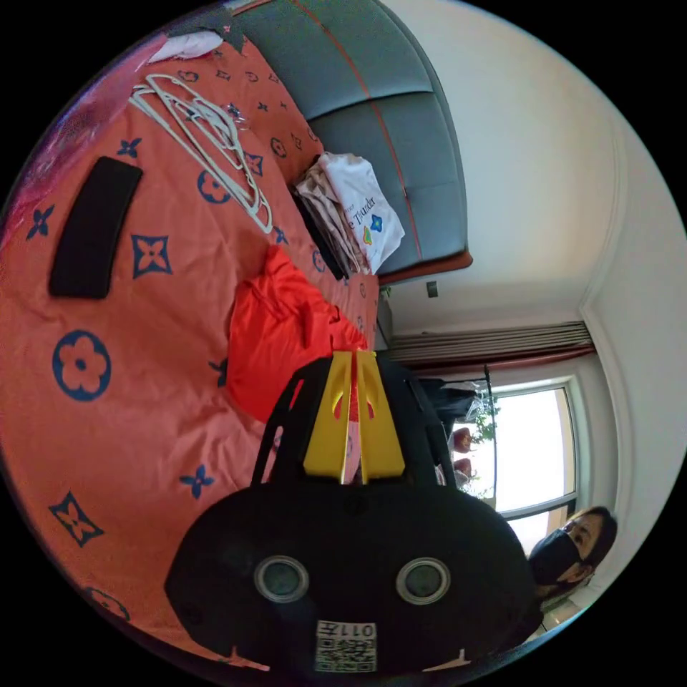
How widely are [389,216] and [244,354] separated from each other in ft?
2.094

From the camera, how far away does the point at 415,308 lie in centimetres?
177.5

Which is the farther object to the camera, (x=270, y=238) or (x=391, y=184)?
(x=391, y=184)

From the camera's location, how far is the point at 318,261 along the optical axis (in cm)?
55.3

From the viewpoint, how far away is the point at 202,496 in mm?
178

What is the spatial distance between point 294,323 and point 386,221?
482 mm

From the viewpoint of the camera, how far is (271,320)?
0.353 m

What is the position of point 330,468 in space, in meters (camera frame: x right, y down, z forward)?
(-0.005, 0.041, 0.062)

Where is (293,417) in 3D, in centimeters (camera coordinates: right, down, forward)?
(-2.2, 2.8, 7.9)

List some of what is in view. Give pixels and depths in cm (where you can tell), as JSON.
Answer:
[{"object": "dark phone", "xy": [93, 225]}, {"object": "shirt", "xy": [275, 329], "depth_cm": 36.2}]

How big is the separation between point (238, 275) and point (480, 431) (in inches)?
83.16

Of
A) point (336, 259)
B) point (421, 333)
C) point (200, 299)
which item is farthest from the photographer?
point (421, 333)

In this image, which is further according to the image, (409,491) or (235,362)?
(235,362)

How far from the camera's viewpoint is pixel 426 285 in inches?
61.14

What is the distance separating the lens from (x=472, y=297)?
1.572 metres

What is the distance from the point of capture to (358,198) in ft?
1.567

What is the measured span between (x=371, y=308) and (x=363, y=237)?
49.9cm

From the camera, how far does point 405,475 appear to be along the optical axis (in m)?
0.060
